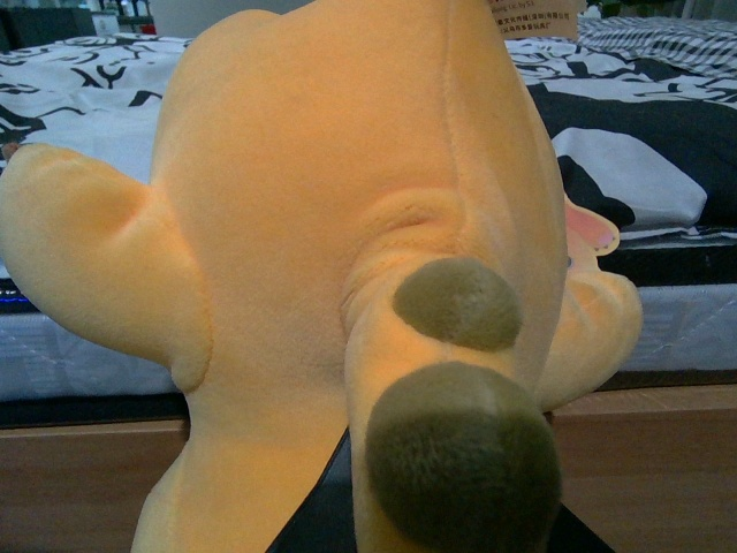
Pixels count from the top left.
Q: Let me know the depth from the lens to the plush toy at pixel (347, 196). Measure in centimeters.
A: 9.4
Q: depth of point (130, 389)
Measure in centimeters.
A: 23.3
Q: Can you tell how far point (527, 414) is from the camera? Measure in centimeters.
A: 5.4
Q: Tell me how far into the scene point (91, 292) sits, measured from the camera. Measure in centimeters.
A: 11.0
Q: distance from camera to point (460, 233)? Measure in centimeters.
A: 8.3
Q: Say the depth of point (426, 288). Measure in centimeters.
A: 6.5
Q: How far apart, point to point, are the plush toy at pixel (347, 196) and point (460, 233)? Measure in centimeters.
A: 2.5
